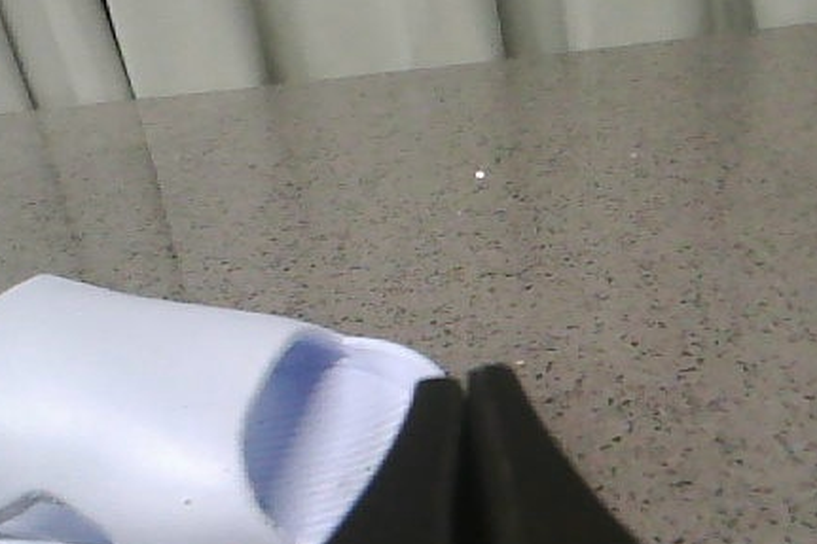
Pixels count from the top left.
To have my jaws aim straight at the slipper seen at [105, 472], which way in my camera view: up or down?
Move down in the image.
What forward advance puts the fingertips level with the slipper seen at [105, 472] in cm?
Close to 6.9 centimeters.
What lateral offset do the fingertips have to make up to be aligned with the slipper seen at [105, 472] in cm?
Roughly 7.7 centimeters to the left.
